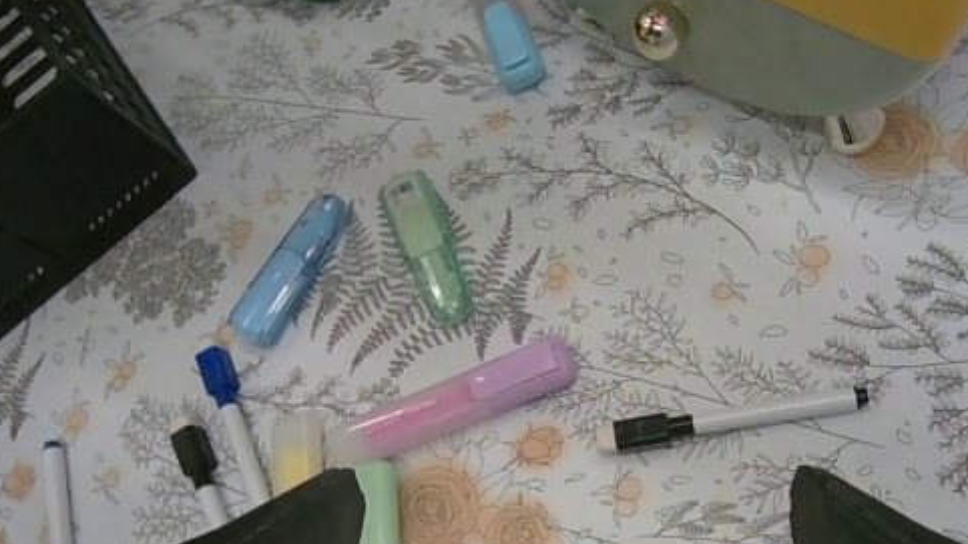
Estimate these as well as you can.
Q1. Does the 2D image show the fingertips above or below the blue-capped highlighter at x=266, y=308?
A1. below

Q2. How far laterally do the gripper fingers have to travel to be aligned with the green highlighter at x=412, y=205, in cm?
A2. left by 8 cm

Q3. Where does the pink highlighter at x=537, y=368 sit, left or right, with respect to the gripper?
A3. left

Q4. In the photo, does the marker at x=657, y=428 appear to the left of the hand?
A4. no

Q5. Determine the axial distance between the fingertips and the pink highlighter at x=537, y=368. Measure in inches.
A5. 6 in

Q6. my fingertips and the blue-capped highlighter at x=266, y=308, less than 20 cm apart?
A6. no

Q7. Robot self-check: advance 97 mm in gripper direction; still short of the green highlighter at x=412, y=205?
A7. yes

